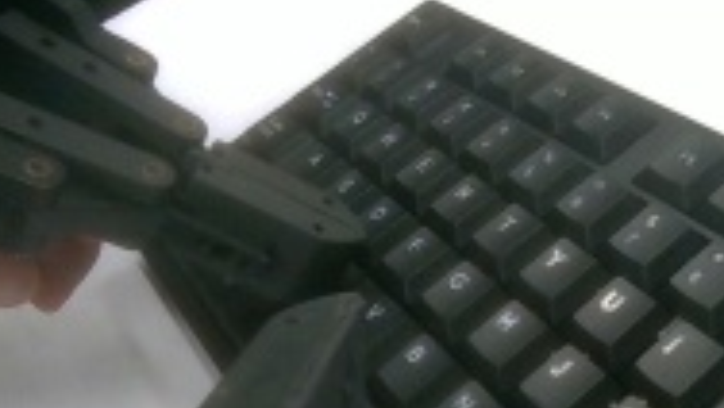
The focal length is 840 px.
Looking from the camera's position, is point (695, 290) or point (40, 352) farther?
point (40, 352)

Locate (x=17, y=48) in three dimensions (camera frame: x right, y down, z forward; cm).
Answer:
(-7.0, -3.2, 19.5)

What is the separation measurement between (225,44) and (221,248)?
0.20 m

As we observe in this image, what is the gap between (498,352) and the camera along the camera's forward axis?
0.17 metres

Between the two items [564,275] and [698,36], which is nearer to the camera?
[564,275]

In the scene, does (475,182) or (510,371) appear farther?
(475,182)

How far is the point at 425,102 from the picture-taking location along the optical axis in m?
0.25

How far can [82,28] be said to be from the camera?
0.678ft

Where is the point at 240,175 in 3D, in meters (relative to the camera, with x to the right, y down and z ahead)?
(-0.026, -0.006, 0.194)

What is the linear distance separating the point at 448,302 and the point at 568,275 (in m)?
0.03

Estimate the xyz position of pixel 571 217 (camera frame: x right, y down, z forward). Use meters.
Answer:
(0.049, 0.003, 0.189)

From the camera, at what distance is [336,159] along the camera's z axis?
0.810ft

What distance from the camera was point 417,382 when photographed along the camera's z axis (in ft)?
0.58

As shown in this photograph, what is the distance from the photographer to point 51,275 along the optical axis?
8.19 inches

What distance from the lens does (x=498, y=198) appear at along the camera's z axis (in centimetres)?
20.6

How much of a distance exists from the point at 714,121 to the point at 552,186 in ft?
0.20

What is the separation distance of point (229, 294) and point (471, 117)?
0.265 feet

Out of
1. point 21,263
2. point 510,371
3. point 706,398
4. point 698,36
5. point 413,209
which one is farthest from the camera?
point 698,36

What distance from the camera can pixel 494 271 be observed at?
0.19 metres

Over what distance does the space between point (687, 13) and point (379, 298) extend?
0.15 metres

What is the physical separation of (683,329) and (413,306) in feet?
0.21

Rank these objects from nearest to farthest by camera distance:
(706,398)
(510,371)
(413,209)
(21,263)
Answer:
1. (706,398)
2. (510,371)
3. (21,263)
4. (413,209)

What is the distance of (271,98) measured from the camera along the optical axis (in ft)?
1.08
